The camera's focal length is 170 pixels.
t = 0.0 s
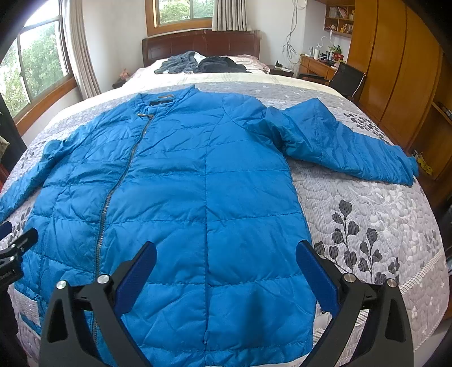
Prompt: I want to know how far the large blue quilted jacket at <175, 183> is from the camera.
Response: Approximately 0.203m.

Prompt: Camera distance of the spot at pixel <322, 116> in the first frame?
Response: It's about 0.269m away.

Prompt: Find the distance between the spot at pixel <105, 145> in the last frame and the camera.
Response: It's about 0.277m away.

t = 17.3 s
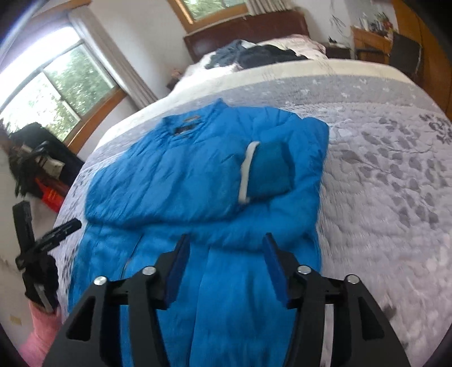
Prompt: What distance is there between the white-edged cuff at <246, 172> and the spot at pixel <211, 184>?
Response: Around 0.040m, point to point.

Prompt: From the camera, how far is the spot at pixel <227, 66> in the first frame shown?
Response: 0.695m.

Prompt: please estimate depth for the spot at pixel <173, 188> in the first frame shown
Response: Its depth is about 0.198m.

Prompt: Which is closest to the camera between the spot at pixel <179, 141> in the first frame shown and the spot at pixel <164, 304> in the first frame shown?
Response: It looks like the spot at pixel <164, 304> in the first frame shown is nearer.

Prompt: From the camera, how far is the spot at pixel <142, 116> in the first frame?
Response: That's 0.336m.

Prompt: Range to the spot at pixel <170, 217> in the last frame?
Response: Around 0.199m.

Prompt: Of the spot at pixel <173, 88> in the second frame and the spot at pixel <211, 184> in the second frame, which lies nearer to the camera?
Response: Pretty sure it's the spot at pixel <211, 184> in the second frame.

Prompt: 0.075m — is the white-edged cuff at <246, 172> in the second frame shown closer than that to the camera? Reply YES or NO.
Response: NO

